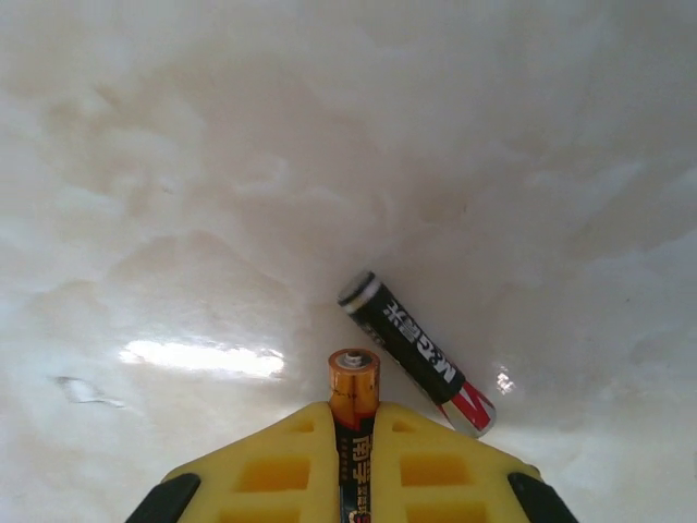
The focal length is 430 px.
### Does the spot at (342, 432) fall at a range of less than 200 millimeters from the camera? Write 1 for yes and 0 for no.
1

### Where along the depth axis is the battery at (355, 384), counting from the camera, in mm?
83 millimeters

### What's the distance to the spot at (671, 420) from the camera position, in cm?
9.6 centimeters

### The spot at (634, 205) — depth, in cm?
8.5 centimeters

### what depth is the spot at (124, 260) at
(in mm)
98 millimeters

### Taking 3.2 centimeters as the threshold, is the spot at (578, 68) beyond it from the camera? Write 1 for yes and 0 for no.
1

